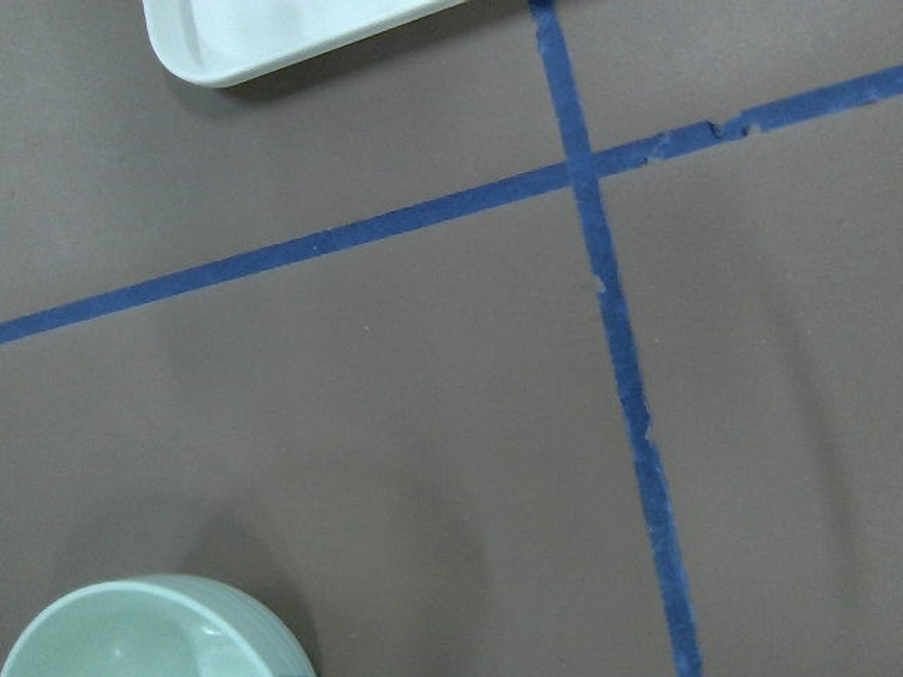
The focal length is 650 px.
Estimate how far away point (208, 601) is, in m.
0.231
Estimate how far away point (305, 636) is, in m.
0.276
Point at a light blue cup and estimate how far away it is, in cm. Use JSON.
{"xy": [151, 626], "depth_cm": 27.6}
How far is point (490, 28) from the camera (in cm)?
25.9
